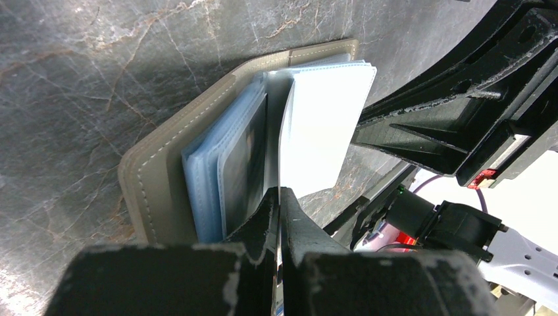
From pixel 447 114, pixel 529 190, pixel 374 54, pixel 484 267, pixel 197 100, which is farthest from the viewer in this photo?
pixel 529 190

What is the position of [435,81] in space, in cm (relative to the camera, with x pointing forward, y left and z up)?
(16.8, -9.0, 4.6)

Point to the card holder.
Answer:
(154,178)

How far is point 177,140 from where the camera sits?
0.347 feet

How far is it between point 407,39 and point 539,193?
1.759ft

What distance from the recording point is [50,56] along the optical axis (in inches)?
2.89

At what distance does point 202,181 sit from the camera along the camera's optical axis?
9.6 cm

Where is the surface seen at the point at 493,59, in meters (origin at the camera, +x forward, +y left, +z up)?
(0.142, -0.105, 0.050)

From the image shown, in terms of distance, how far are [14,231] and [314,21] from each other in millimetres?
144

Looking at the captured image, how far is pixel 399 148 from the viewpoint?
198mm

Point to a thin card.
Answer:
(279, 227)

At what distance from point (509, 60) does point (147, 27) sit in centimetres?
15.7

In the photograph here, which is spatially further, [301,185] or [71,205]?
[301,185]

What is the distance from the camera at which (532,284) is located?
32.4 centimetres

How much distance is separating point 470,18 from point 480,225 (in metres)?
0.261

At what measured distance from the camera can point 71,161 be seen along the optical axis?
8.9cm

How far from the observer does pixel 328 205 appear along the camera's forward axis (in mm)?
283

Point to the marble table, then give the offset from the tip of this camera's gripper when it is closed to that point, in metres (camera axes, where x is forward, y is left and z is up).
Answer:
[99,66], offset (-0.067, 0.052, 0.045)

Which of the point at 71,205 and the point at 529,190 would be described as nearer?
the point at 71,205

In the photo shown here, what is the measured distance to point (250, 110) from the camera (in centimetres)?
12.1
